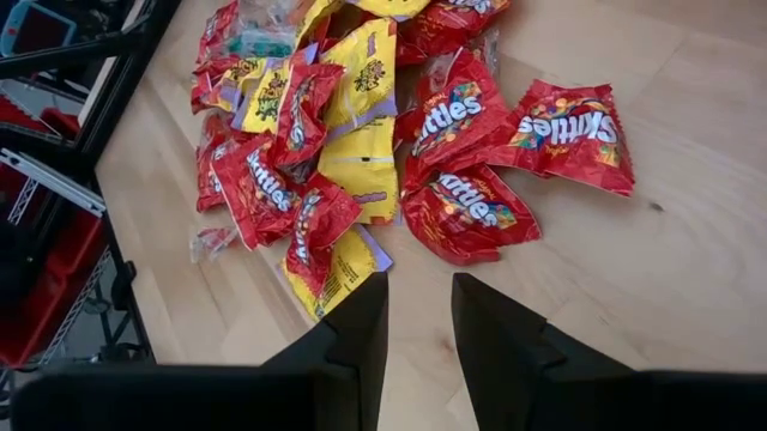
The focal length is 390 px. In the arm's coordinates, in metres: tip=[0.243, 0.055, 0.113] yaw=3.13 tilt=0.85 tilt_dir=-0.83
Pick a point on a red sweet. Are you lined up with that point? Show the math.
Red sweet: at (568, 141)
Where the gripper would land if lowered vertically: (547, 294)
Gap right in the picture ≈ 0.022 m
Gap up in the picture ≈ 0.072 m
Picture right, in the arm's axes = (cos(yaw), sin(yaw)) = (cos(3.13), sin(3.13)) = (-1.000, 0.012)
Picture up, in the arm's axes = (-sin(yaw), cos(yaw)) = (-0.012, -1.000)
Move = gap right * picture right + gap up * picture up = 0.022 * (-1.000, 0.012) + 0.072 * (-0.012, -1.000) = (-0.023, -0.072) m
Goal = tip + move = (0.243, 0.055) + (-0.023, -0.072) = (0.220, -0.017) m
Length of the move = sqrt((-0.023)^2 + (-0.072)^2) = 0.076 m
Lined up (within 0.02 m)? 0.076 >= 0.02, so no
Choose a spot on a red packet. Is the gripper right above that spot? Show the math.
Red packet: at (467, 216)
Where the gripper would land if lowered vertically: (547, 294)
Gap right in the picture ≈ -0.032 m
Gap up in the picture ≈ 0.042 m
Picture right, in the arm's axes = (cos(yaw), sin(yaw)) = (cos(3.13), sin(3.13)) = (-1.000, 0.012)
Picture up, in the arm's axes = (-sin(yaw), cos(yaw)) = (-0.012, -1.000)
Move = gap right * picture right + gap up * picture up = -0.032 * (-1.000, 0.012) + 0.042 * (-0.012, -1.000) = (0.031, -0.042) m
Goal = tip + move = (0.243, 0.055) + (0.031, -0.042) = (0.274, 0.013) m
Length of the move = sqrt(0.031^2 + (-0.042)^2) = 0.052 m
Lined up (within 0.02 m)? 0.052 >= 0.02, so no
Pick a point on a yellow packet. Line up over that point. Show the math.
Yellow packet: at (363, 53)
Where the gripper would land if lowered vertically: (547, 294)
Gap right in the picture ≈ -0.097 m
Gap up in the picture ≈ 0.162 m
Picture right, in the arm's axes = (cos(yaw), sin(yaw)) = (cos(3.13), sin(3.13)) = (-1.000, 0.012)
Picture up, in the arm's axes = (-sin(yaw), cos(yaw)) = (-0.012, -1.000)
Move = gap right * picture right + gap up * picture up = -0.097 * (-1.000, 0.012) + 0.162 * (-0.012, -1.000) = (0.095, -0.163) m
Goal = tip + move = (0.243, 0.055) + (0.095, -0.163) = (0.338, -0.108) m
Length of the move = sqrt(0.095^2 + (-0.163)^2) = 0.189 m
Lined up before moving (within 0.02 m)? 0.189 >= 0.02, so no
